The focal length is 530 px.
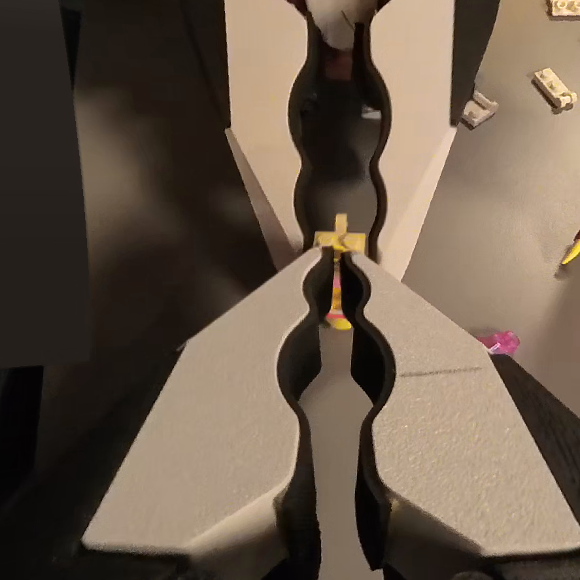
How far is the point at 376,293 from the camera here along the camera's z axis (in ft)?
0.368

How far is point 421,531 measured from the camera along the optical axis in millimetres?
66

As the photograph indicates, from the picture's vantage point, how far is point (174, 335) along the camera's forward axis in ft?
0.678

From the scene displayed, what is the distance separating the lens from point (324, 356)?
0.634 feet

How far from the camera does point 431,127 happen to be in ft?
0.514

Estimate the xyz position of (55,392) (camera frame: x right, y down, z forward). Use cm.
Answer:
(-8.6, 3.8, 20.4)

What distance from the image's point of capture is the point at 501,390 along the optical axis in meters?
0.084

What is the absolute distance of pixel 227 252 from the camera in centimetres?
22.1

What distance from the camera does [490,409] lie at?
0.081 meters

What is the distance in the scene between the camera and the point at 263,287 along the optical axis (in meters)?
0.117

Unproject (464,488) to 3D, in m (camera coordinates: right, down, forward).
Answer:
(0.024, 0.027, 0.069)

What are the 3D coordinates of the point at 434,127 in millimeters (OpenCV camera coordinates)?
(44, -49, 157)
